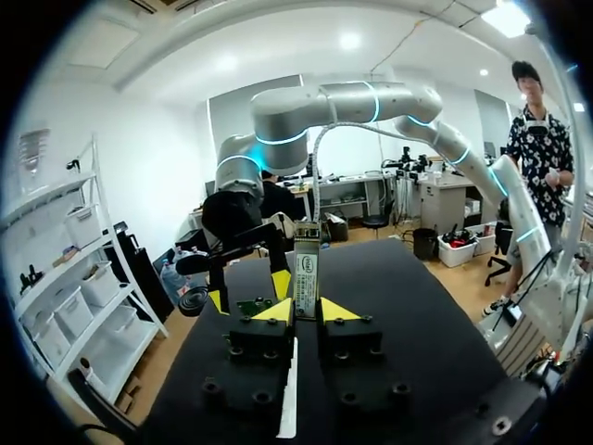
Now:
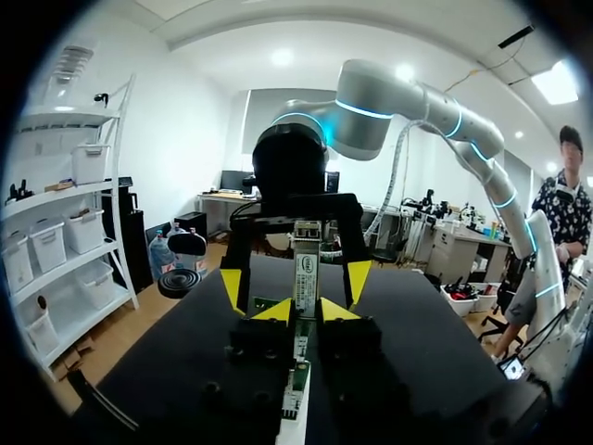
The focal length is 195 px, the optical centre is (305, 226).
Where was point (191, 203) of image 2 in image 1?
[186, 223]
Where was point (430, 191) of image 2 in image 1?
[406, 148]
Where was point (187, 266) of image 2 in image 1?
[200, 283]
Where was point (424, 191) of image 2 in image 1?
[401, 149]
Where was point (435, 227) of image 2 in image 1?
[419, 182]
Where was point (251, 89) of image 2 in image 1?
[209, 98]
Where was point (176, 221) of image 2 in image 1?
[177, 245]
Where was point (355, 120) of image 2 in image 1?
[275, 148]
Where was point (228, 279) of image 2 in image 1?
[213, 298]
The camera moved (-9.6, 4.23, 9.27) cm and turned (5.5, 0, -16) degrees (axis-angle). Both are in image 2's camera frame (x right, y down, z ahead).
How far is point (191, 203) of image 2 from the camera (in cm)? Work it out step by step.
Match in image 1: (186, 223)
Lens distortion: too large to triangulate
Depth ≈ 239.1 cm
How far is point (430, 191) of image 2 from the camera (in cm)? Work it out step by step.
Match in image 1: (406, 148)
Lens distortion: too large to triangulate
Depth ≈ 193.5 cm
